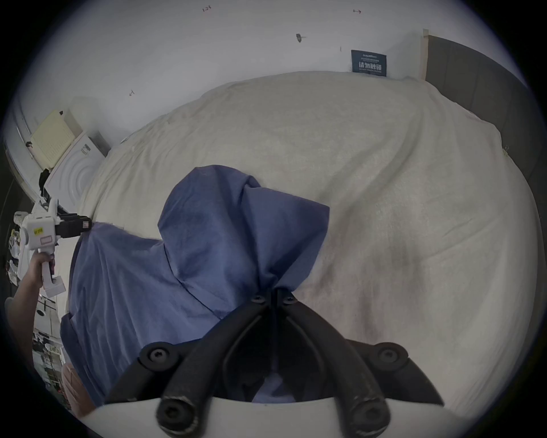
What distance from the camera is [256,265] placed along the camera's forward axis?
0.117 meters

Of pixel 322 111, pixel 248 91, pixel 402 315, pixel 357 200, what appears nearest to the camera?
pixel 402 315

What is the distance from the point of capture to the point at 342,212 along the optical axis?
124 millimetres

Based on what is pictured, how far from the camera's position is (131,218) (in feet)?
0.646

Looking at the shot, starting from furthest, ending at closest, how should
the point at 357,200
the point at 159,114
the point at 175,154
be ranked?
the point at 159,114
the point at 175,154
the point at 357,200

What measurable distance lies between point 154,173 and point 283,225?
28.0 cm

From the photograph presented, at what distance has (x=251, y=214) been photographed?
0.129m

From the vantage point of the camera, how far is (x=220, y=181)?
0.468ft

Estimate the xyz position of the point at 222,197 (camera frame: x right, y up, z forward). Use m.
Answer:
(-0.044, 0.018, 0.134)

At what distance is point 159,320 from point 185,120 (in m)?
0.508

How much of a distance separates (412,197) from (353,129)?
124 millimetres

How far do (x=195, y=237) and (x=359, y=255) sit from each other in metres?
0.132

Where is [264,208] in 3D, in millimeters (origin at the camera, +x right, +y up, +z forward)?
(-7, 8, 127)

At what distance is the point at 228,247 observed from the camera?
0.384 ft

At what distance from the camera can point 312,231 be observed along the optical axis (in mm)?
119

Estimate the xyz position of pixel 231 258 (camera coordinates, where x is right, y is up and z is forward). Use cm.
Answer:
(-3.1, -2.9, 11.5)

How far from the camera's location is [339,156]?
15.8 cm

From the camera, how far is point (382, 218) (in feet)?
0.373

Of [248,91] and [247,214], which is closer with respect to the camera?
[247,214]

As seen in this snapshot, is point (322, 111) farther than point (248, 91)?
No

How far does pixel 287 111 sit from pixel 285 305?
29.3 centimetres

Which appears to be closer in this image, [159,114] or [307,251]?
[307,251]

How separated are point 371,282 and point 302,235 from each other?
0.203 ft
